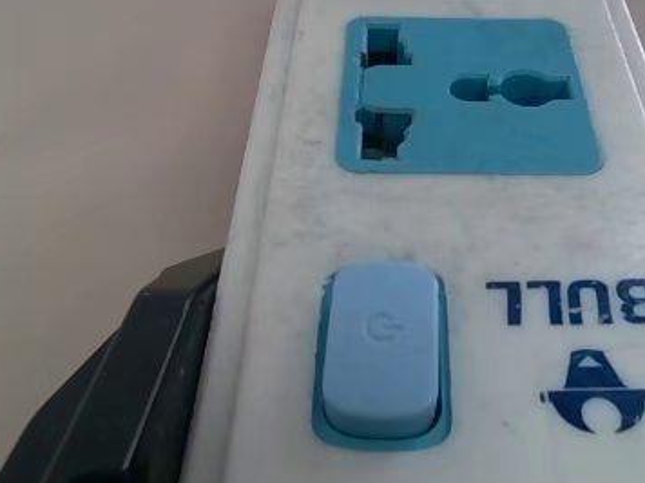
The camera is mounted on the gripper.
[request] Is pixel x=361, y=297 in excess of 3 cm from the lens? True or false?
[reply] true
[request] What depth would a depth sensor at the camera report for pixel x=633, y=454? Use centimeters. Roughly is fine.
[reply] approximately 6 cm
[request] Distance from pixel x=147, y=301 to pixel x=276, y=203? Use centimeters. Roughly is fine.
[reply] approximately 2 cm
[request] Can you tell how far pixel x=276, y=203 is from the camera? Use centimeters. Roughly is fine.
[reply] approximately 8 cm
